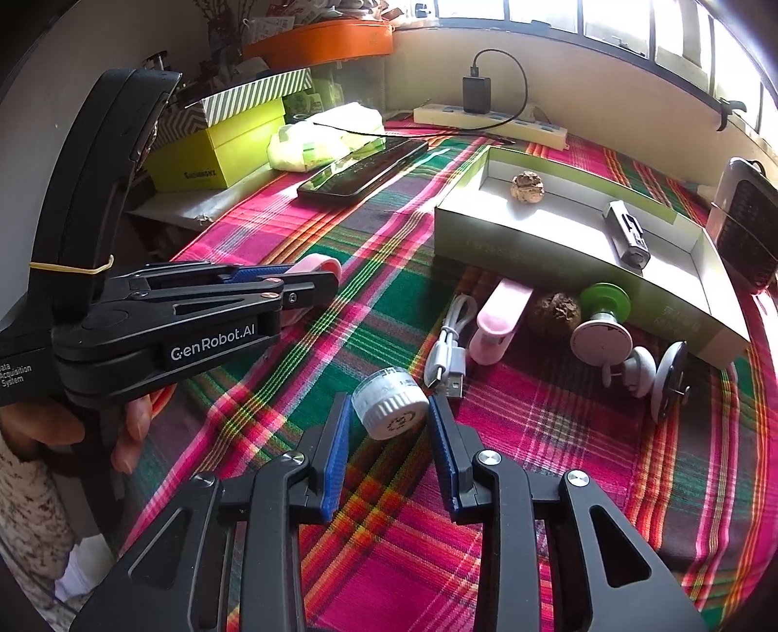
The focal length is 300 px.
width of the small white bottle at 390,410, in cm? 2.6
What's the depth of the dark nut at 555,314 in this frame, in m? 0.129
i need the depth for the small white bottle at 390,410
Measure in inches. 4.1
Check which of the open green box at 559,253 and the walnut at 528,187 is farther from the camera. walnut
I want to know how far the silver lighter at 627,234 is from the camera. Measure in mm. 167
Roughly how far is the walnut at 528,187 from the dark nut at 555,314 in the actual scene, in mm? 139
